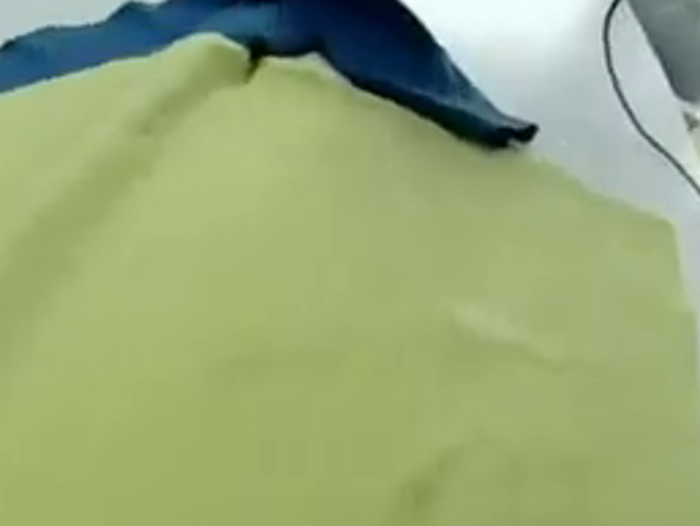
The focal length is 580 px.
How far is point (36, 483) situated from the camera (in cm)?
12.7

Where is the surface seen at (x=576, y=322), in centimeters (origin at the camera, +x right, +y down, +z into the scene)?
(9.8, 2.2, 23.5)

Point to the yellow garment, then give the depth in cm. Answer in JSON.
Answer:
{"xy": [205, 429], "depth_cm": 15.5}

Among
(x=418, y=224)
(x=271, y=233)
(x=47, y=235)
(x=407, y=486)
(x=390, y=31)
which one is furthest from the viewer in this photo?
(x=390, y=31)

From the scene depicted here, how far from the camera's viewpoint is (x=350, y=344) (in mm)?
190

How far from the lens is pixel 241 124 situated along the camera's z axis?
25.6cm

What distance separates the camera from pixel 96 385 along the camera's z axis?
0.152m

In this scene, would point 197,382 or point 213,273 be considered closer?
point 197,382

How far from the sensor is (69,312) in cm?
16.5

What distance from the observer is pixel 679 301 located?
0.276 metres

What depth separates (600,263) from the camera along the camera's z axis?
0.270m

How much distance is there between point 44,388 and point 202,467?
0.052 meters

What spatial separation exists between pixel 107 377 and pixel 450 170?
190 mm

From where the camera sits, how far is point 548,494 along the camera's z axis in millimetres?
175

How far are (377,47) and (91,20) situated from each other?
0.564 ft

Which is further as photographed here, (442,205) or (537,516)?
(442,205)

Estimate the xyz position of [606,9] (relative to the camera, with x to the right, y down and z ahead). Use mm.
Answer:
(380, -355, 704)

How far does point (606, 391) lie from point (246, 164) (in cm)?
17.3
